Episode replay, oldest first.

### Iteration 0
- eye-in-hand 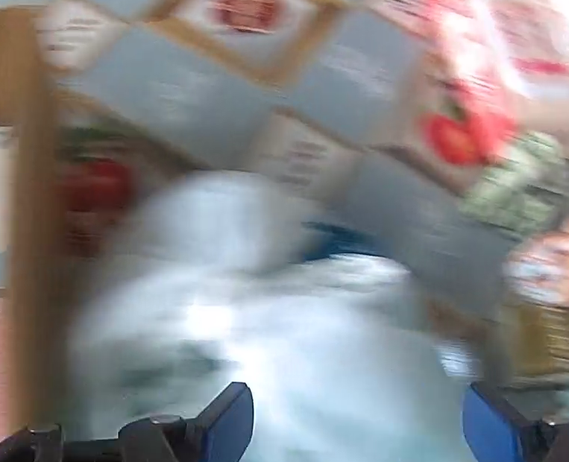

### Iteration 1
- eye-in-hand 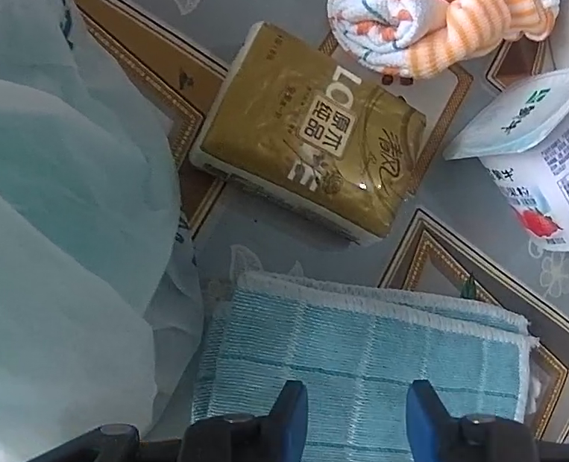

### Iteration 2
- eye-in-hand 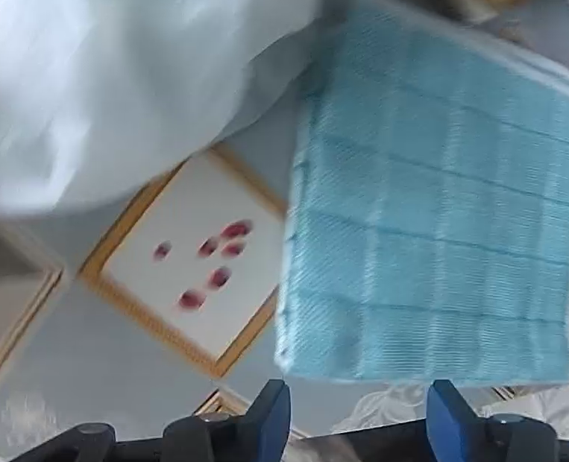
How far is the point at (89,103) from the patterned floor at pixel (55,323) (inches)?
Best guess: 4.1 in.

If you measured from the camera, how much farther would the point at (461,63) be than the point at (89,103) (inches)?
by 3.7 in

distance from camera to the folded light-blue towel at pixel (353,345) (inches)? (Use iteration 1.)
Maybe 7.5 in.

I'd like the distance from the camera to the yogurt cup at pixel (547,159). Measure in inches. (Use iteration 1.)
About 7.6 in from the camera.

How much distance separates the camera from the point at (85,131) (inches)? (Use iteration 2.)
It's about 4.5 in away.

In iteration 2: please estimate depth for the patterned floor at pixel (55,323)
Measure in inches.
That's 7.3 in.

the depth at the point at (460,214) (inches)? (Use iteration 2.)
It's about 8.1 in away.

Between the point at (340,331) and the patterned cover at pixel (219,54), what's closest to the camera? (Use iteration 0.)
That would be the point at (340,331).

